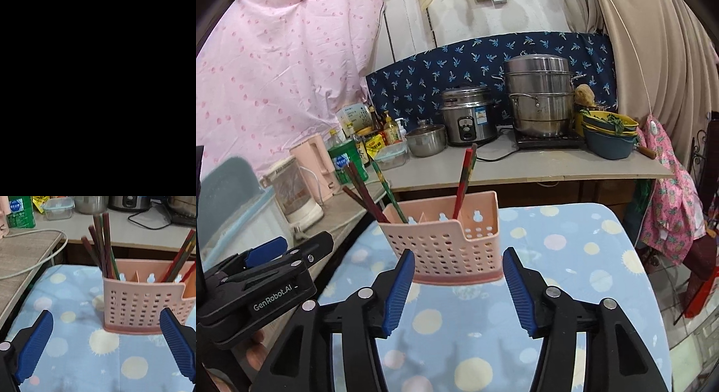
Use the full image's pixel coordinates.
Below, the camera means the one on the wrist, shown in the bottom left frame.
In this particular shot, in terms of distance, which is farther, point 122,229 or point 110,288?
point 122,229

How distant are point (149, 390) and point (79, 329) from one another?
191 millimetres

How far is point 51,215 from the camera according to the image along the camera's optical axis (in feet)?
2.281

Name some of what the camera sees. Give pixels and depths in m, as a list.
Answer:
- green bottle (20, 207): 0.556 m
- pink utensil basket (146, 303): 0.286 m
- table (132, 389): 0.268 m
- grey counter (160, 239): 0.584 m

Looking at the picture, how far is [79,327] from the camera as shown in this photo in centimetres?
37.1

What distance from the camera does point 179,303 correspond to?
0.284m

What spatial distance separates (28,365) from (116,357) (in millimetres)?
265

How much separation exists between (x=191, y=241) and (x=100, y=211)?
2.041ft

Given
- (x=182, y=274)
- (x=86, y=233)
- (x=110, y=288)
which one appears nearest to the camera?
(x=110, y=288)

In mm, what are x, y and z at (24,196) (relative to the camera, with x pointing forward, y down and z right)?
(543, -367, -297)

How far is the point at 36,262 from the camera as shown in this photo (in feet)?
1.442

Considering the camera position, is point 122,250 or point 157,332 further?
point 122,250

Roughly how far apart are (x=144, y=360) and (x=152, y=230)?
0.522m

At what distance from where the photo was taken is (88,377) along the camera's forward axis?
290 millimetres

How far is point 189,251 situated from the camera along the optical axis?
10.11 inches

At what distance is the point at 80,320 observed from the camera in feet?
1.256

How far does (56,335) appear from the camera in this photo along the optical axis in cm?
35.4

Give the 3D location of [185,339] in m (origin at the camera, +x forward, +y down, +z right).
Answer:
(0.079, 0.026, 0.045)
